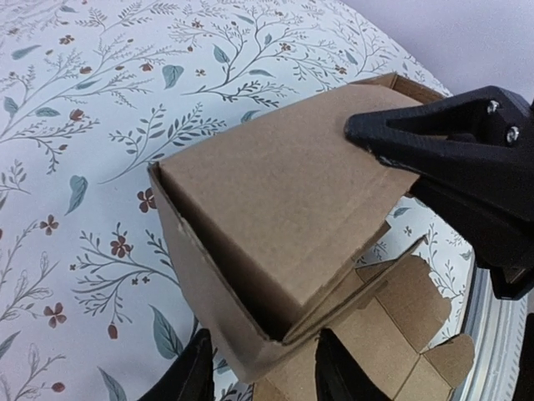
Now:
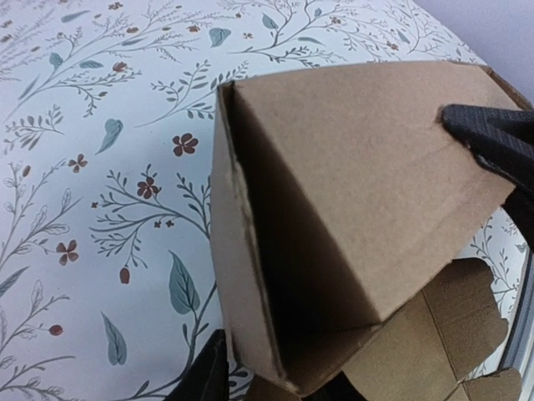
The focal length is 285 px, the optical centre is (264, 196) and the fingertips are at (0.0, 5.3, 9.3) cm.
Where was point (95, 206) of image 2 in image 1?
[73, 268]
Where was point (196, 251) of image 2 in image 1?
[173, 302]
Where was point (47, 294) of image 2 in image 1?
[43, 355]
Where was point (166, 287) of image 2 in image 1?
[151, 338]
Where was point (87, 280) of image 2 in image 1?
[78, 339]
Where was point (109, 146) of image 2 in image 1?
[77, 205]
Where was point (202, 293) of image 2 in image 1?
[183, 339]
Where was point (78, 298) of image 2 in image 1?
[73, 357]
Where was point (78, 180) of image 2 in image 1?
[52, 243]
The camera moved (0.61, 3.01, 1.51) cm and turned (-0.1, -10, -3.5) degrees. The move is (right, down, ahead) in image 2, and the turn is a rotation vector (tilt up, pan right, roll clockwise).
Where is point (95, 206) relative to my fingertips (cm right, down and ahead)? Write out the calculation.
Same point in image 1: (73, 268)
Lens distortion: too large to triangulate
Estimated depth ≈ 13.9 cm
Right of the camera ≈ -9.4 cm
Down from the camera ≈ 0.6 cm
Offset = (right, down, depth) − fingertips = (-9.4, 0.6, 13.9) − (0.0, 5.3, 9.3) = (-9.4, -4.7, 4.6) cm
Between the fingers? no
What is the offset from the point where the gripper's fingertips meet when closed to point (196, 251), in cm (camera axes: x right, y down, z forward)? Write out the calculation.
Same point in image 1: (173, 302)
Lens distortion: too large to triangulate
Estimated depth ≈ 14.2 cm
Right of the camera = (x − centre x) × depth ÷ focal length = (196 − 264) × 14.2 ÷ 285 = -3.4 cm
Down from the camera = (y − centre y) × depth ÷ focal length = (251 − 196) × 14.2 ÷ 285 = 2.7 cm
Offset = (right, down, depth) − fingertips = (-3.4, 2.7, 14.2) − (0.0, 5.3, 9.3) = (-3.4, -2.6, 4.9) cm
Between the fingers? no
